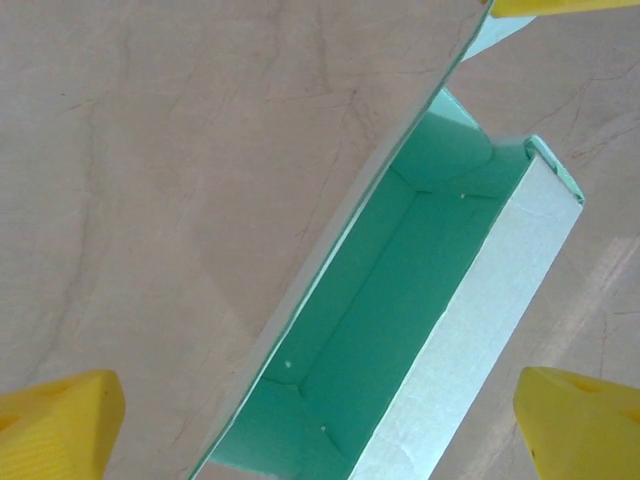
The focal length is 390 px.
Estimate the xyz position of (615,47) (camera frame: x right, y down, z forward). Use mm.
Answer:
(183, -118, 236)

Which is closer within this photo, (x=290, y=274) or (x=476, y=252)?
(x=476, y=252)

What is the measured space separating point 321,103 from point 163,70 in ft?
0.39

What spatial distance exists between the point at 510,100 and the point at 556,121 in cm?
3.0

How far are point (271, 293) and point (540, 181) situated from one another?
0.525 feet

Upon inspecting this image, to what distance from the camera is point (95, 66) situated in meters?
0.28

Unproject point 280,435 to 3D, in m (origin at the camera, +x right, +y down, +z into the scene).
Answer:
(-0.014, 0.081, 0.164)

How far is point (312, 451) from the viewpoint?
161 millimetres

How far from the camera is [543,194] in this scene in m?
0.14

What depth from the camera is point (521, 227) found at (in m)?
0.14

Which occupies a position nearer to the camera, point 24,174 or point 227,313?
point 227,313

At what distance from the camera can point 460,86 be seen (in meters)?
0.25

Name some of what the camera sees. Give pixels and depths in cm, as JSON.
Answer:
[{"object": "box", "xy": [320, 430], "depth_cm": 18.8}]

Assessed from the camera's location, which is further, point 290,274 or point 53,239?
point 53,239

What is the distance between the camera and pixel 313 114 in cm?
25.7

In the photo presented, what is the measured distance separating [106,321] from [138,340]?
26mm

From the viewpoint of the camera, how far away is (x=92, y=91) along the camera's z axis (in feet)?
0.92

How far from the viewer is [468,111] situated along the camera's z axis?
24.3 centimetres
